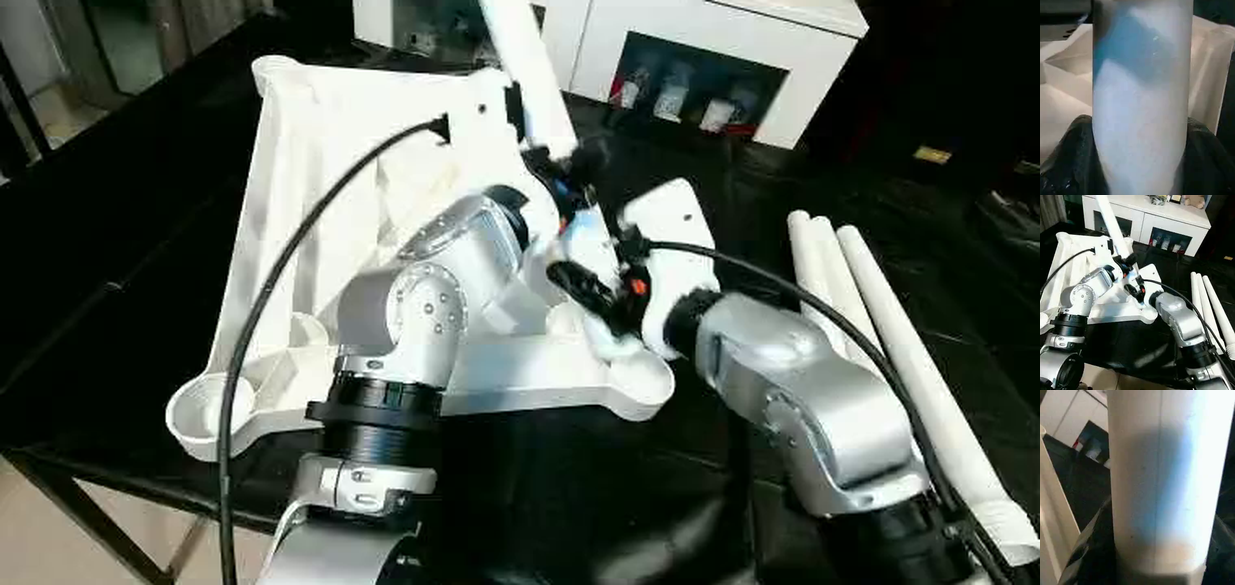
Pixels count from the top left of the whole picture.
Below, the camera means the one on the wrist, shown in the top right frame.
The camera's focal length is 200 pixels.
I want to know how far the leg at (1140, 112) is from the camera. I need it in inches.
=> It's about 3.0 inches away.
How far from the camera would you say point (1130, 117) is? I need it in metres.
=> Somewhere near 0.076 metres.
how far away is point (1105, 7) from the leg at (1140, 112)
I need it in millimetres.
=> Around 42 millimetres.
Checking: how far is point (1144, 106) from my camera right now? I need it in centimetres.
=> 7.6 centimetres from the camera.
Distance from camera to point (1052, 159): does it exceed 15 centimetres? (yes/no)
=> No
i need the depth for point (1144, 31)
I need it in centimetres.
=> It's about 7.4 centimetres away.
